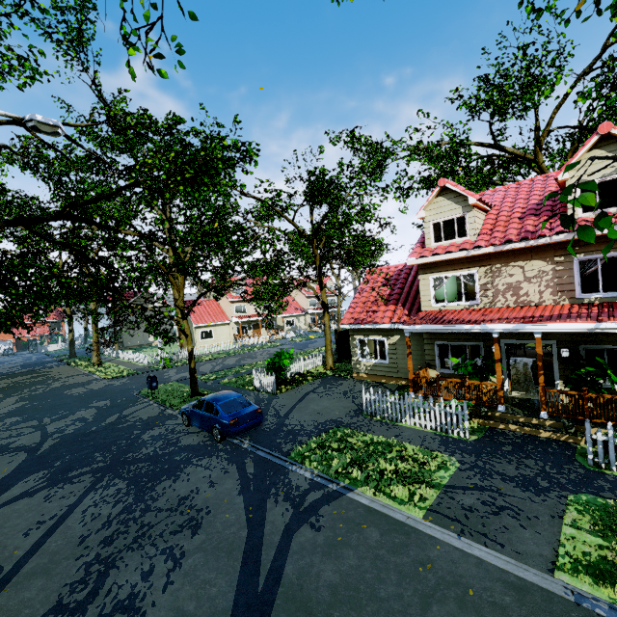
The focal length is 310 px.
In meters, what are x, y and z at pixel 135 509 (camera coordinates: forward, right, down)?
(7.96, -4.47, 5.19)

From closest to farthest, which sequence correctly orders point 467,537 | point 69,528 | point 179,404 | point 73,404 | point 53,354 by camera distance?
point 467,537
point 69,528
point 179,404
point 73,404
point 53,354

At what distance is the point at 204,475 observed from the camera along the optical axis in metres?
9.33

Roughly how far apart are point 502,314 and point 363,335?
309 inches

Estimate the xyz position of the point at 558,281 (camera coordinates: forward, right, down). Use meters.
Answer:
(10.89, 8.83, -0.97)

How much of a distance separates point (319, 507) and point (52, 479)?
8.85 metres

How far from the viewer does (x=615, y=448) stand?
27.6ft

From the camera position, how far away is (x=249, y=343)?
4084 cm

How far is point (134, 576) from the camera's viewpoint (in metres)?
5.88

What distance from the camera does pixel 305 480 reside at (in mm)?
8656

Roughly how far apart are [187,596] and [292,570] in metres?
1.86

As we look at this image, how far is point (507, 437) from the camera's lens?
32.1ft

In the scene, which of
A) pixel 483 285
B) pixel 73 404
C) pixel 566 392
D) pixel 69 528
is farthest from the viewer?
pixel 73 404

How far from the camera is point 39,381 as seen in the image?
2814cm

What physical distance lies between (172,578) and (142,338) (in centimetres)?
5254

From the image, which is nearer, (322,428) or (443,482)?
(443,482)

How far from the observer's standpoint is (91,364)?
3578 cm

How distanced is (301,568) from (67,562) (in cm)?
490

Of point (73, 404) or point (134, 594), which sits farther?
point (73, 404)

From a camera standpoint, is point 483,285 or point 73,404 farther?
point 73,404

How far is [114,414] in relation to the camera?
641 inches

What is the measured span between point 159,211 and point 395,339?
31.7m

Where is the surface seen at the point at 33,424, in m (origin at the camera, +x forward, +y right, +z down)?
(15.66, -13.98, 5.90)
